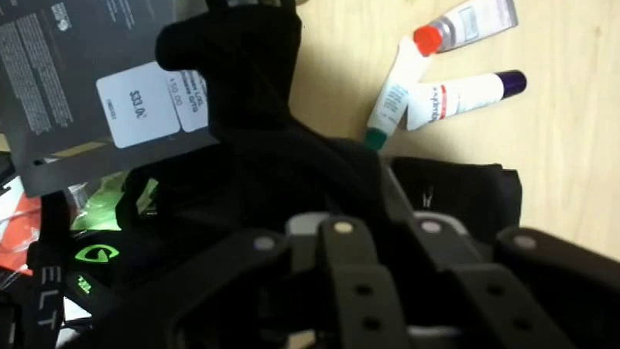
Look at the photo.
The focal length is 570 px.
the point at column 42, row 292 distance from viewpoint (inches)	16.9
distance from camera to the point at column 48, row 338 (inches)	17.4
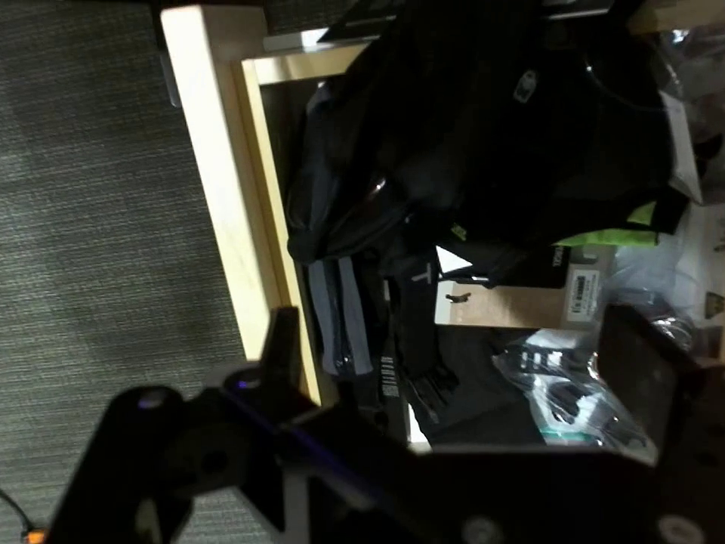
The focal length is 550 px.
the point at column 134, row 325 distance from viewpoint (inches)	43.2
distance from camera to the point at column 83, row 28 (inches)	34.3
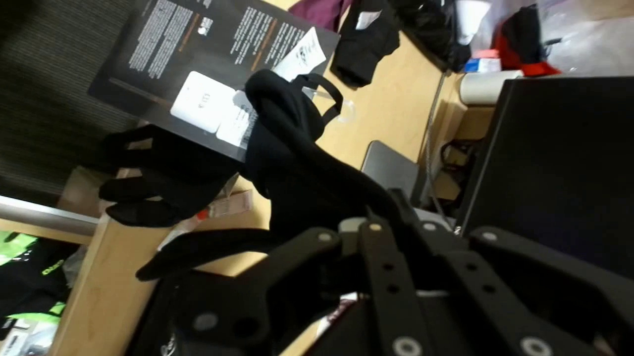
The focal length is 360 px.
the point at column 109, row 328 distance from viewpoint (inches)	15.8
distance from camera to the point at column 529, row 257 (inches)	4.3
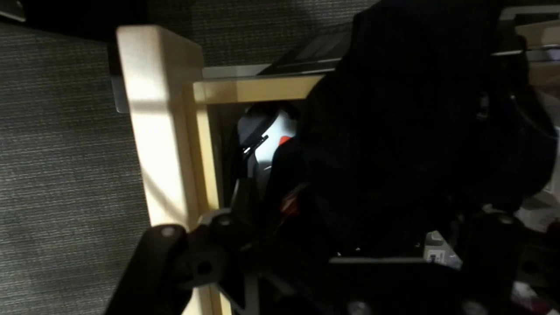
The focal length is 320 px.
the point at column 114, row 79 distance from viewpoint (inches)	27.3
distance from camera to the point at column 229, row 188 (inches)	9.2
